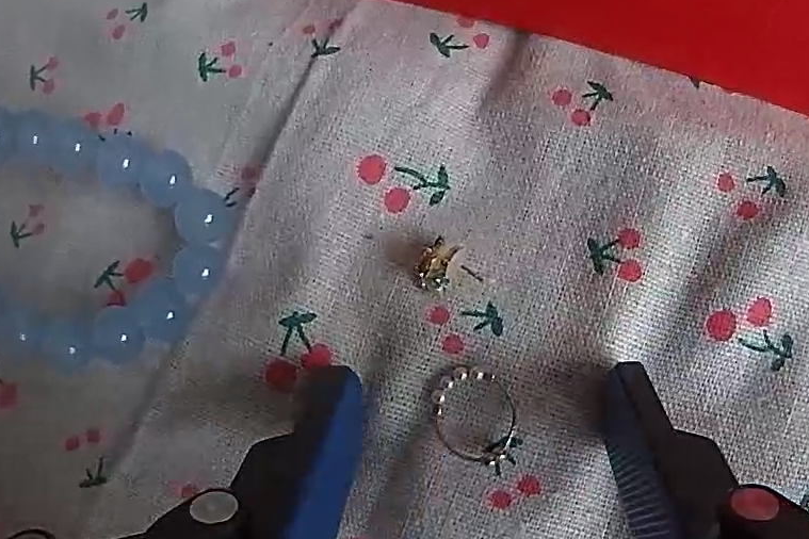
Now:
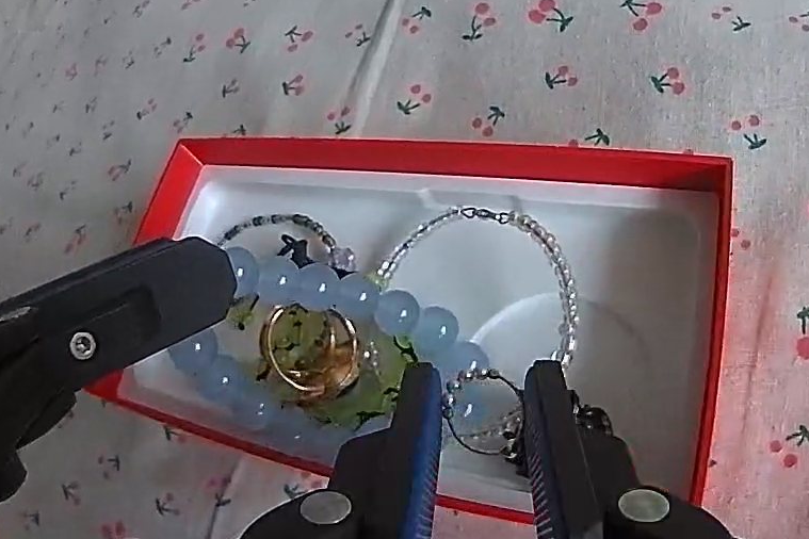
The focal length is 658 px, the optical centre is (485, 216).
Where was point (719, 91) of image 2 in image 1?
out of view
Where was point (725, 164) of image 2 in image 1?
out of view
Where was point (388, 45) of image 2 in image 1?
out of view
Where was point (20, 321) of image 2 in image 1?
on the gripper
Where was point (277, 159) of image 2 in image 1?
out of view
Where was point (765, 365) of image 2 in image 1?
out of view
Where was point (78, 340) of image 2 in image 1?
on the gripper
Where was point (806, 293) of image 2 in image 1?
out of view
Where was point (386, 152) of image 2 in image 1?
out of view
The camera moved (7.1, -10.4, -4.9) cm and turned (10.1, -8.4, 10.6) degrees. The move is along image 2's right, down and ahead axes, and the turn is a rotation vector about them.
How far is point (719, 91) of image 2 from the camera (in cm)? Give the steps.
Match in image 1: out of view, so can't triangulate
Depth ≈ 21.2 cm
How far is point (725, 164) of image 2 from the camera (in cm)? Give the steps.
Match in image 1: out of view, so can't triangulate
Depth ≈ 15.2 cm
